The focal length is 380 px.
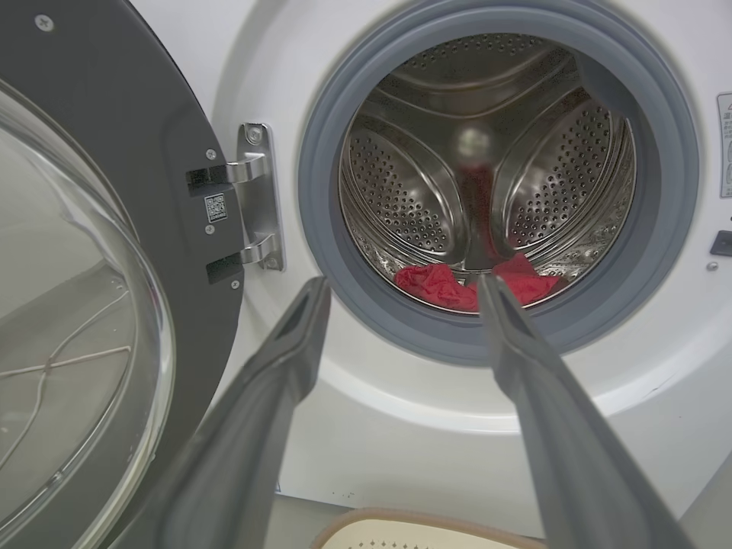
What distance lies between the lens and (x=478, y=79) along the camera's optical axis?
603 mm

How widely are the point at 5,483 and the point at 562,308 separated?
18.69 inches

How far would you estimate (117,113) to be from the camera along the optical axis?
239 millimetres

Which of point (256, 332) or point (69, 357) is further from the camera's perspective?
point (256, 332)

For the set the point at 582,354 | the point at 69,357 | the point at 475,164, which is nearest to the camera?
the point at 69,357

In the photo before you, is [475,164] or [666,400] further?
[475,164]

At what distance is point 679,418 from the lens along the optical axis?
0.354 meters

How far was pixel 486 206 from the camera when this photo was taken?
0.705 metres

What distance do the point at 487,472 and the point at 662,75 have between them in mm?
455

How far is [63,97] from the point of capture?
216mm

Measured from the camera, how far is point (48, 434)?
274 mm

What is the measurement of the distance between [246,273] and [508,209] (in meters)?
0.507

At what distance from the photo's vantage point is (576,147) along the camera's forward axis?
24.66 inches

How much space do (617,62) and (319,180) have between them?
0.253 metres

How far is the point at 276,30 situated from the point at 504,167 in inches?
19.20

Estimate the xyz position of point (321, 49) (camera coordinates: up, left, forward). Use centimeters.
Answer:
(17.8, 3.5, 29.9)

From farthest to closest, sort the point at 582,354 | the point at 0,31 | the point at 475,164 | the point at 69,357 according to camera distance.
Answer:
the point at 475,164
the point at 582,354
the point at 69,357
the point at 0,31

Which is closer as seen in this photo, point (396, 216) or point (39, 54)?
point (39, 54)

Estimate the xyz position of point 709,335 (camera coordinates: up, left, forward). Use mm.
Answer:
(-58, -322, 315)

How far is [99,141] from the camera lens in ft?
0.775

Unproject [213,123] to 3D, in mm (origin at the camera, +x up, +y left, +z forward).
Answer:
(127, 127, 330)

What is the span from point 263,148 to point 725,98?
0.369m

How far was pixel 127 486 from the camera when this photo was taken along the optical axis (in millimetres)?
232
